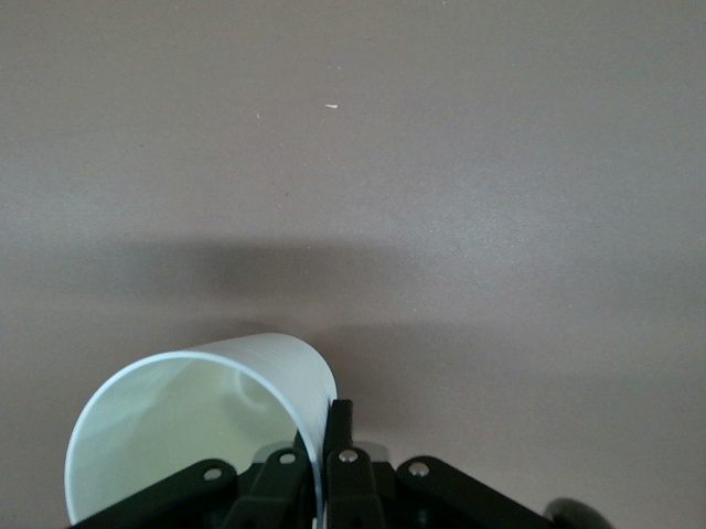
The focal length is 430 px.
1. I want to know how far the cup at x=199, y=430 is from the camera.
17.9 centimeters
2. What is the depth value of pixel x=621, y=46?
21.8 centimeters
